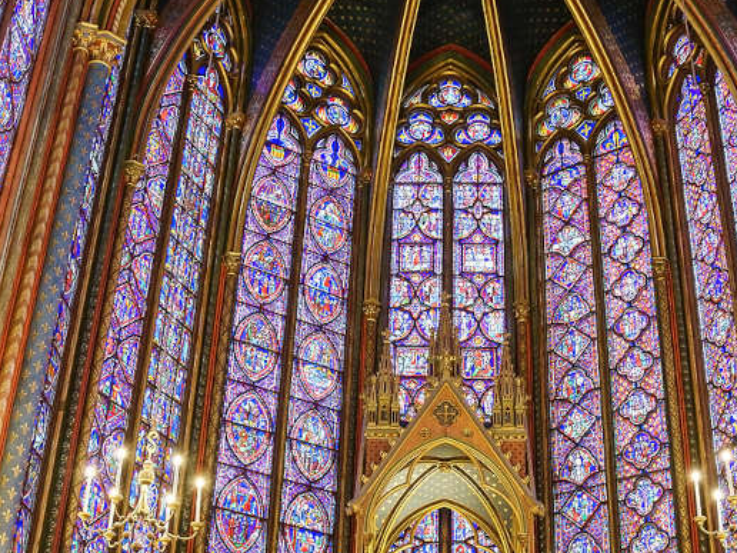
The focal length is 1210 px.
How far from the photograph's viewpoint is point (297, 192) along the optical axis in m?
22.0

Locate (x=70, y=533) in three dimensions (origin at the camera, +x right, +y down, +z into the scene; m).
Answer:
(-3.71, 3.22, 15.31)

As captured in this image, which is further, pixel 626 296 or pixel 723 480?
pixel 626 296

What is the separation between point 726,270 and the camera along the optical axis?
18.4 meters

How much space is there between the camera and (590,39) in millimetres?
21393

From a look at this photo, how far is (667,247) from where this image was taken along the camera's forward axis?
782 inches

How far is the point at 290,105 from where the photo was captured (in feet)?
74.3

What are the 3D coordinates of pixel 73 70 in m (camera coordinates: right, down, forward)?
(-3.59, -2.50, 15.28)

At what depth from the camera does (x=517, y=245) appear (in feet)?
70.1

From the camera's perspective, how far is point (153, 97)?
18590 mm

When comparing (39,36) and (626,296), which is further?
(626,296)

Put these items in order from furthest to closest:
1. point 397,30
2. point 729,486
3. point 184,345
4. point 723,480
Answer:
1. point 397,30
2. point 184,345
3. point 723,480
4. point 729,486

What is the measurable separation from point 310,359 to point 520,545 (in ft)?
19.6

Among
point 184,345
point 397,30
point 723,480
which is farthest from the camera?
point 397,30

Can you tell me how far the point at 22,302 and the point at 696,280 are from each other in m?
10.7

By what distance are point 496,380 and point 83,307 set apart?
5.80 m

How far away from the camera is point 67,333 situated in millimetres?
15937

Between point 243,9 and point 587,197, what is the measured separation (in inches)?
277

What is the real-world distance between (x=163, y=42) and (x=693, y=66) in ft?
29.1

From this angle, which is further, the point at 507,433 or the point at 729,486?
the point at 507,433

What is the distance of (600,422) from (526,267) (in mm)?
3183

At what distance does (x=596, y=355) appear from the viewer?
20.3 m

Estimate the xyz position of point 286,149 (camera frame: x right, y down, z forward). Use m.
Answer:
(-1.46, -2.29, 22.21)
